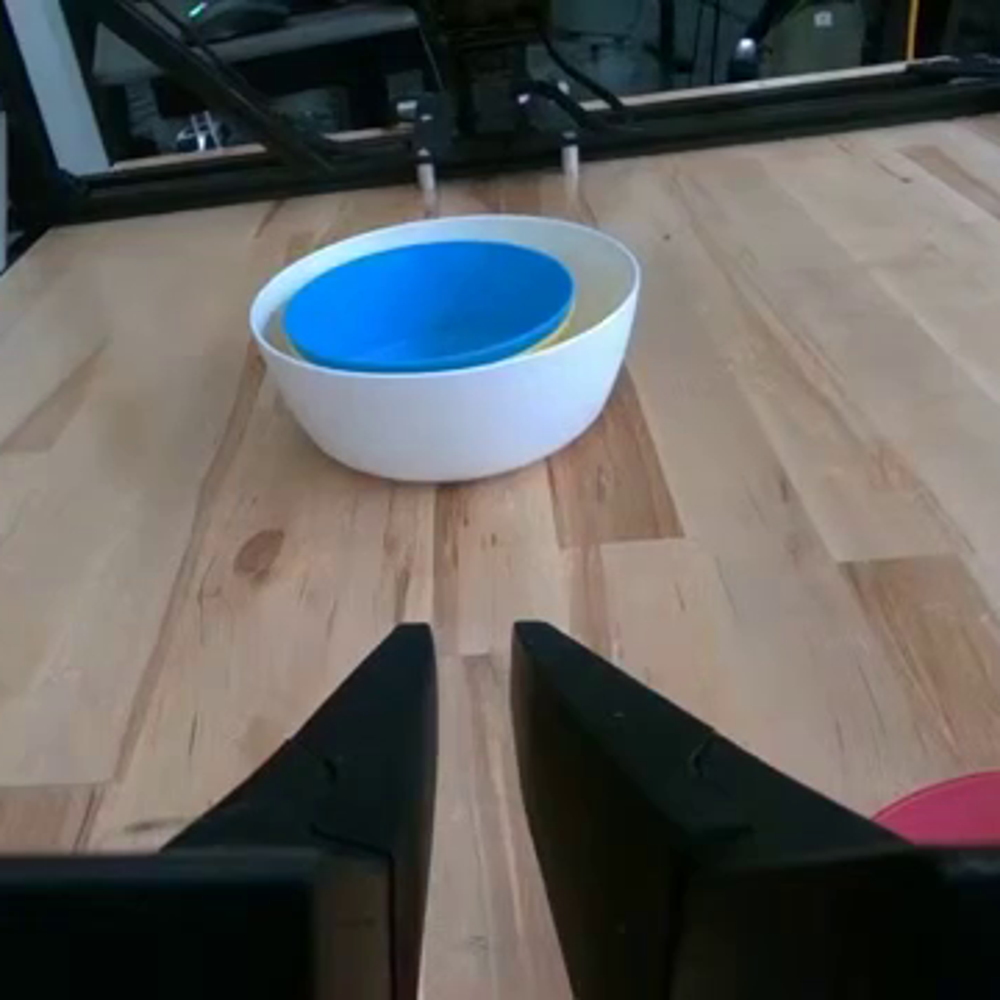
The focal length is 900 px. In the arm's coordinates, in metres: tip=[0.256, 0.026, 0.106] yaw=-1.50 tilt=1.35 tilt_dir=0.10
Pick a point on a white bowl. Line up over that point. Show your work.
White bowl: pixel (456, 426)
Going straight down, the gripper lands: below the picture
Gap right in the picture ~ 0.001 m
Gap up in the picture ~ 0.203 m
Picture right, in the arm's axes = (cos(yaw), sin(yaw)) = (cos(-1.50), sin(-1.50)) = (0.071, -0.997)
Picture up, in the arm's axes = (-sin(yaw), cos(yaw)) = (0.997, 0.071)
Move = gap right * picture right + gap up * picture up = 0.001 * (0.071, -0.997) + 0.203 * (0.997, 0.071) = (0.202, 0.013) m
New position = tip + move = (0.256, 0.026) + (0.202, 0.013) = (0.458, 0.039) m
Length of the move = sqrt(0.202**2 + 0.013**2) = 0.202 m
Lined up before the move (within 0.02 m)? 0.202 >= 0.02, so no
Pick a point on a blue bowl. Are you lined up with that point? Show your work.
Blue bowl: pixel (431, 306)
Going straight down, the gripper lands: below the picture
Gap right in the picture ~ -0.003 m
Gap up in the picture ~ 0.316 m
Picture right, in the arm's axes = (cos(yaw), sin(yaw)) = (cos(-1.50), sin(-1.50)) = (0.071, -0.997)
Picture up, in the arm's axes = (-sin(yaw), cos(yaw)) = (0.997, 0.071)
Move = gap right * picture right + gap up * picture up = -0.003 * (0.071, -0.997) + 0.316 * (0.997, 0.071) = (0.315, 0.025) m
New position = tip + move = (0.256, 0.026) + (0.315, 0.025) = (0.571, 0.051) m
Length of the move = sqrt(0.315**2 + 0.025**2) = 0.316 m
Lined up (within 0.02 m)? 0.316 >= 0.02, so no
